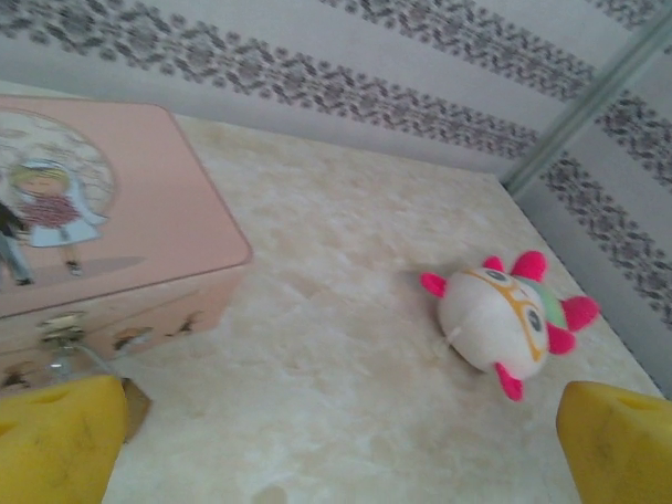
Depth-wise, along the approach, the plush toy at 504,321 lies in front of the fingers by 26.5 cm.
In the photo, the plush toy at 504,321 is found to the right of the gripper.
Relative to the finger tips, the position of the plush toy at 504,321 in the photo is higher.
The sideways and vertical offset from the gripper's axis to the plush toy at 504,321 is 15.3 cm right and 17.3 cm down.
